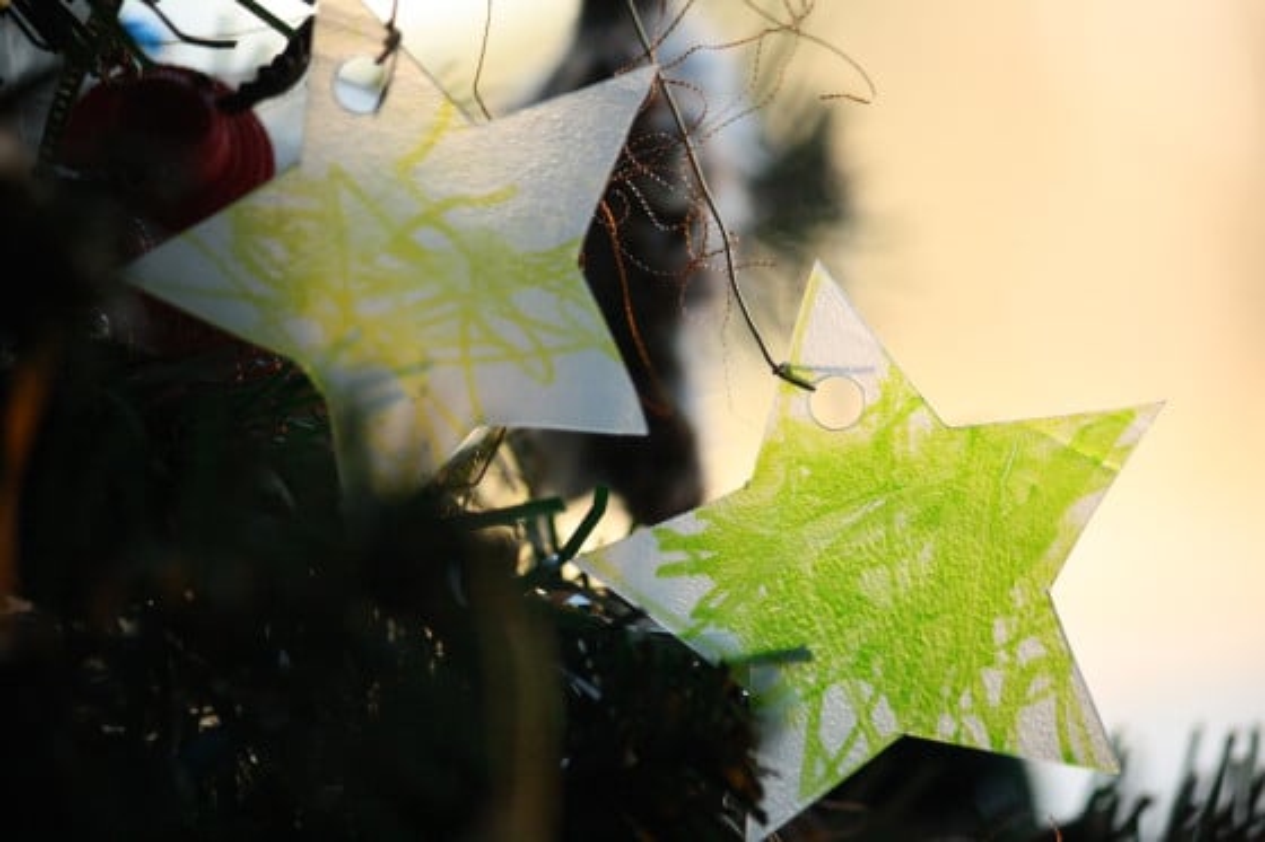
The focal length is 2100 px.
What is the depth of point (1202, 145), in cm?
31.5
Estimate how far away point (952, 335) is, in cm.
30.1
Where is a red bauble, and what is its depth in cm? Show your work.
Location: (166, 177)
Edge pixels: (154, 66), (186, 353)
Size in the image = √((186 - 154)² + (353 - 66)²) = 289 px
Real size ≈ 2.9 cm
Depth = focal length · real size / size in the image = 2100 · 2.9 / 289 = 21.1 cm
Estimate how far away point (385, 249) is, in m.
0.22
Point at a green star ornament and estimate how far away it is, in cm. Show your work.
Location: (886, 569)
Edge pixels: (592, 574), (1071, 547)
Size in the image = √((1071 - 592)² + (574 - 547)²) = 480 px
Real size ≈ 5.6 cm
Depth = focal length · real size / size in the image = 2100 · 5.6 / 480 = 24.5 cm
